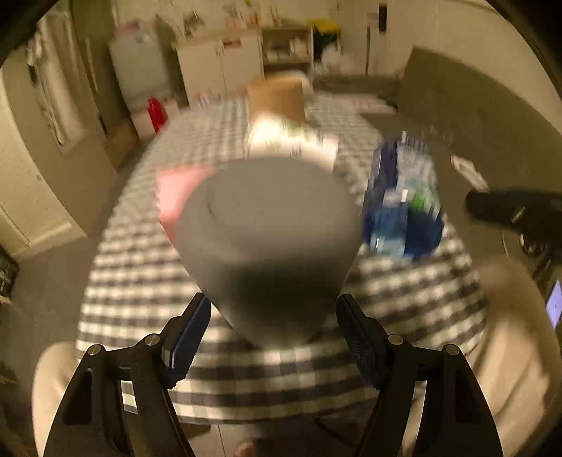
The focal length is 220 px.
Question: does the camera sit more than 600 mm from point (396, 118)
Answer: Yes.

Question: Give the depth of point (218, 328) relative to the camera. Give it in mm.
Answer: Its depth is about 138 mm.

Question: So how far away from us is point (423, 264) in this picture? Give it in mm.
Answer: I'd estimate 155 mm.

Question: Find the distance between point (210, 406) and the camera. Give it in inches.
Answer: It's roughly 4.1 in from the lens.

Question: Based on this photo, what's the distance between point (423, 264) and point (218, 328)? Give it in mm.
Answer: 176 mm

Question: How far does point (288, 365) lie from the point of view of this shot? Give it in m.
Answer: Approximately 0.121 m.

